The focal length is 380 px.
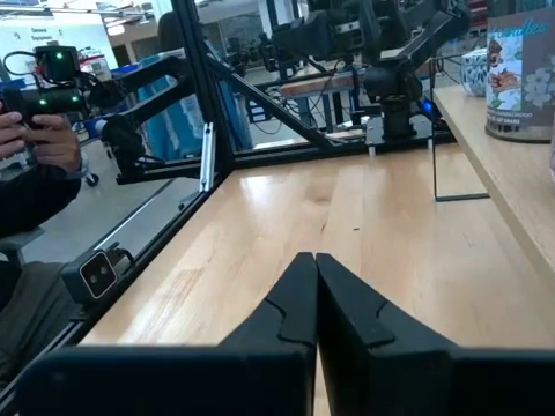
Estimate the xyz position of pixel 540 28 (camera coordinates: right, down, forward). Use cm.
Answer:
(14.5, -9.9, 20.2)

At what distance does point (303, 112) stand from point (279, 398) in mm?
2092

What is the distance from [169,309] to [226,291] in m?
0.062

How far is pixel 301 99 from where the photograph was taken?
202.9 cm

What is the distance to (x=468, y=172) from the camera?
0.554 m

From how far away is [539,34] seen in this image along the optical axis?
204 mm

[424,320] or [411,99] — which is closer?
[424,320]

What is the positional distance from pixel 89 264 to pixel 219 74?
0.462 m

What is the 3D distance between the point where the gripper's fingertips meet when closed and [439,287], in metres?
0.280

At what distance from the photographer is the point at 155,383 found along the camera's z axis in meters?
0.034

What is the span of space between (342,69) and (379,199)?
158.6cm

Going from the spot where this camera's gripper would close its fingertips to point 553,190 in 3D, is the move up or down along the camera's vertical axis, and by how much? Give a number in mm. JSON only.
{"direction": "up", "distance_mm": 26}

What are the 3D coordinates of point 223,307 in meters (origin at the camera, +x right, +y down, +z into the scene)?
(-0.055, 0.102, 0.385)

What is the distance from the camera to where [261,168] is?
78.5 centimetres

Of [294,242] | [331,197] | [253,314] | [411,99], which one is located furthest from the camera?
[411,99]

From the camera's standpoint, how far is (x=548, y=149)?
0.212 m

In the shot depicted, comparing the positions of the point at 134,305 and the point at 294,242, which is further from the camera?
the point at 294,242

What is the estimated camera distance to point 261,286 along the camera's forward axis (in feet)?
1.335

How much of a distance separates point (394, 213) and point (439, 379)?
0.471 m

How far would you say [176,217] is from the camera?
62.3cm

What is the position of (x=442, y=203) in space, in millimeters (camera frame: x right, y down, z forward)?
(215, -5, 486)

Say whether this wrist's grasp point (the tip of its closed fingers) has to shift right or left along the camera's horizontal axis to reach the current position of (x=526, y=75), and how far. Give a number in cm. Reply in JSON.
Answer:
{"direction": "right", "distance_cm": 13.5}

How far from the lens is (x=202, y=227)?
58.0 centimetres

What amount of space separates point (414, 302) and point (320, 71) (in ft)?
6.302

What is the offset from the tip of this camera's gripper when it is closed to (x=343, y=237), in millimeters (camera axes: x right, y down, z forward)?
(70, 18, 353)

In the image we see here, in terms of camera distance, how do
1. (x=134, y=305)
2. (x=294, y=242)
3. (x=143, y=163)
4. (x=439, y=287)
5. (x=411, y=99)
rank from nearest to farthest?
1. (x=439, y=287)
2. (x=134, y=305)
3. (x=294, y=242)
4. (x=411, y=99)
5. (x=143, y=163)

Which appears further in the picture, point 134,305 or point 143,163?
point 143,163
